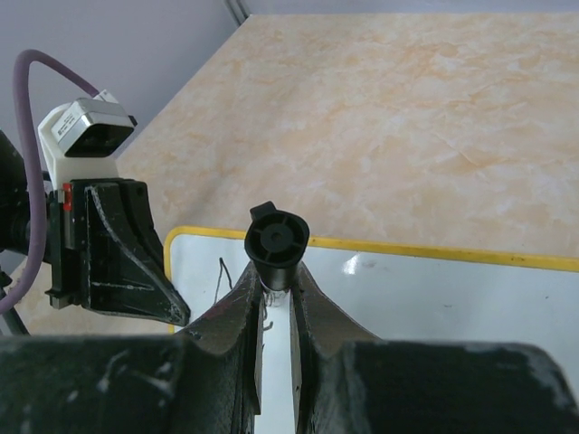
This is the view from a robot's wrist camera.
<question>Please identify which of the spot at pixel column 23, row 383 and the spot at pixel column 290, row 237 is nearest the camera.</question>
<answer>The spot at pixel column 23, row 383.</answer>
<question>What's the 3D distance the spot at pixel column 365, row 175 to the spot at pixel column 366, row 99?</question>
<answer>5.2 in.</answer>
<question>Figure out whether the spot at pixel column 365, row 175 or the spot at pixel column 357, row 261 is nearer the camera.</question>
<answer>The spot at pixel column 357, row 261.</answer>
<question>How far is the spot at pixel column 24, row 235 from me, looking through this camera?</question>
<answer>11.3 in.</answer>
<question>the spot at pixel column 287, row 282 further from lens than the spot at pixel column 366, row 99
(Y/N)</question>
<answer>N.</answer>
